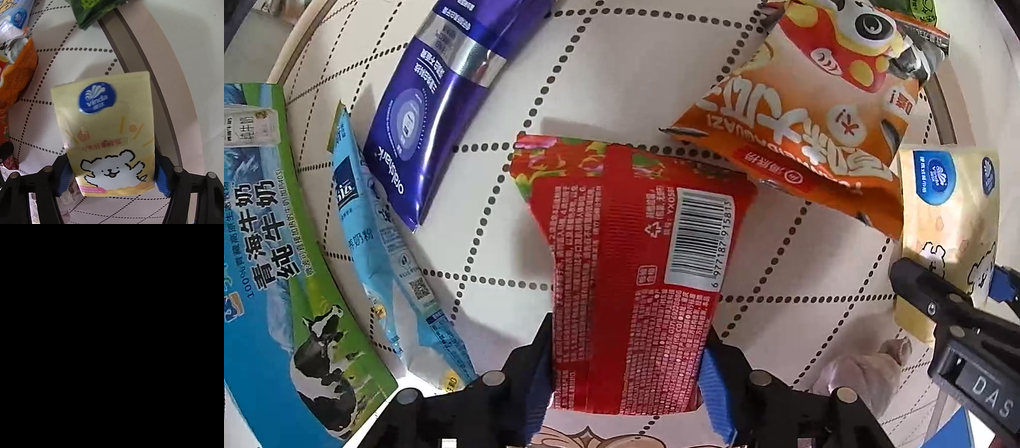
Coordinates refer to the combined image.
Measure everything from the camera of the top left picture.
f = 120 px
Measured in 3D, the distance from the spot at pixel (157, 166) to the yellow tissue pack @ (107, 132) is 4.7 centimetres.
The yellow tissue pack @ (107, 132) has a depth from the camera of 7.6 centimetres.
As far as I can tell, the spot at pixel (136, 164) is 8.1 centimetres from the camera.
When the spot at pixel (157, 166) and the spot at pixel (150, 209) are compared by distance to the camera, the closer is the spot at pixel (157, 166).
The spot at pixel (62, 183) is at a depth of 6.8 centimetres.
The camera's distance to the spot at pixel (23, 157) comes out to 12.5 centimetres.
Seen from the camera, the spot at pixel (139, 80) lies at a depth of 6.9 centimetres.
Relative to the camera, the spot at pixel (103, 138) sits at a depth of 7.7 centimetres.
